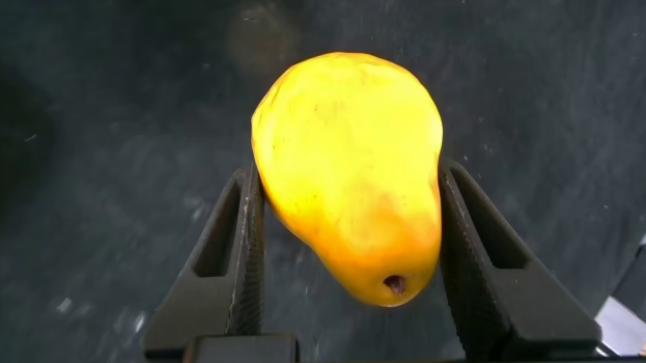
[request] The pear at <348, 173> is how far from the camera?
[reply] 8.4 cm.
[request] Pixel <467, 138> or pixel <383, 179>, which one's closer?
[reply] Going with pixel <383, 179>.
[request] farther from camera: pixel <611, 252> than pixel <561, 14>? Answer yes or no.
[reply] Yes.
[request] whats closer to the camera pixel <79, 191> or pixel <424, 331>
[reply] Pixel <79, 191> is nearer.
